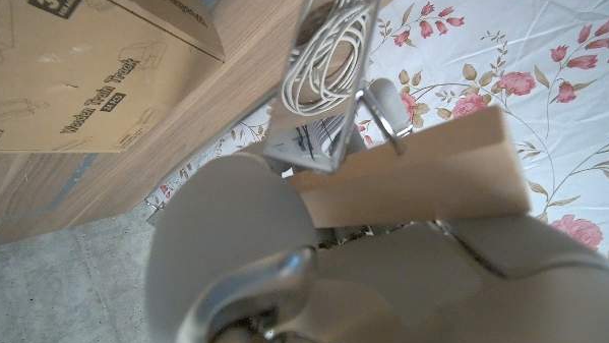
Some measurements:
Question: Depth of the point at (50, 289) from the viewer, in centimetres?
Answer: ~63.6 centimetres.

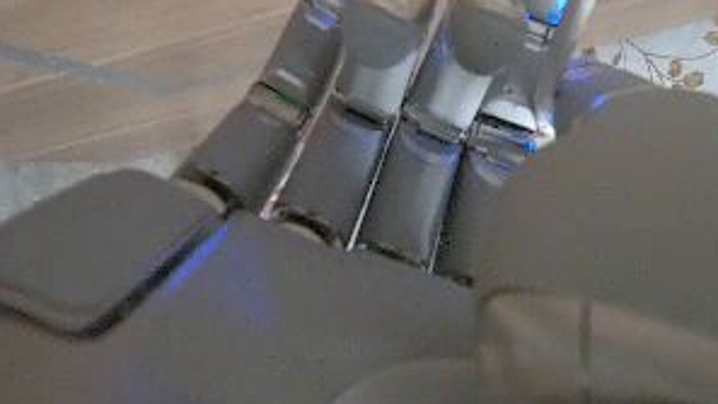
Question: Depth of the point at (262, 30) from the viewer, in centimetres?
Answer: ~31.3 centimetres.

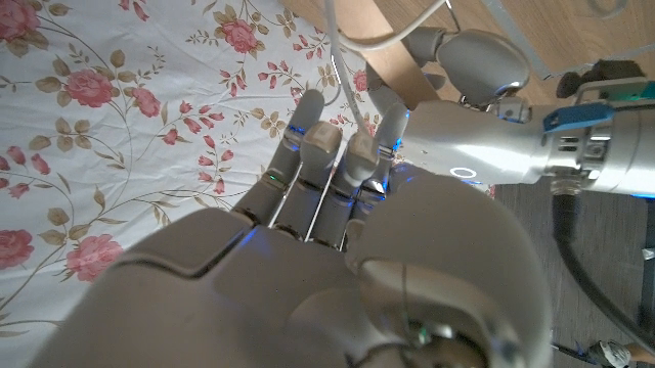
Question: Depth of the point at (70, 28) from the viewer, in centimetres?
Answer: ~32.3 centimetres.

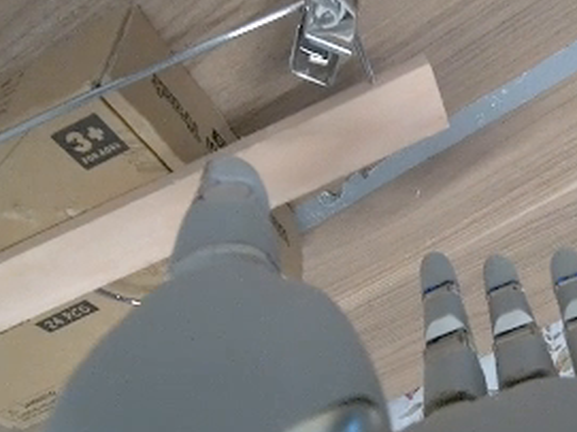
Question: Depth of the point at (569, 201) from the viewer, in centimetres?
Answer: ~32.6 centimetres.

